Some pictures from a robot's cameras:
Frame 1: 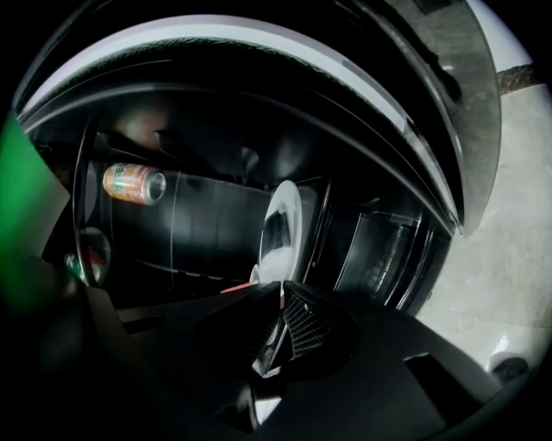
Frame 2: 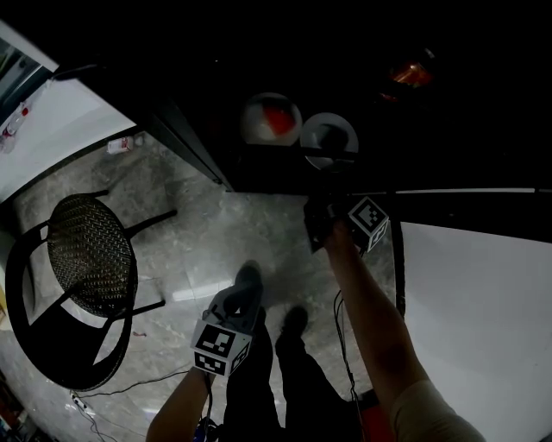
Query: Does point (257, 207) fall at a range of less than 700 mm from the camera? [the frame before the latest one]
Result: Yes.
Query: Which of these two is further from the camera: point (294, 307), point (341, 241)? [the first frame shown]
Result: Point (341, 241).
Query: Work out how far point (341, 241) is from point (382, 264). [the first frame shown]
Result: 105 mm.
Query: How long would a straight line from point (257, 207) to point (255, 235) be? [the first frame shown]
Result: 66 mm.
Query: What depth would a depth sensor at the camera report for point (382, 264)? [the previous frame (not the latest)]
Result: 225 mm.
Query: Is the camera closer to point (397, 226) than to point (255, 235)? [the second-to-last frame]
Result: Yes.
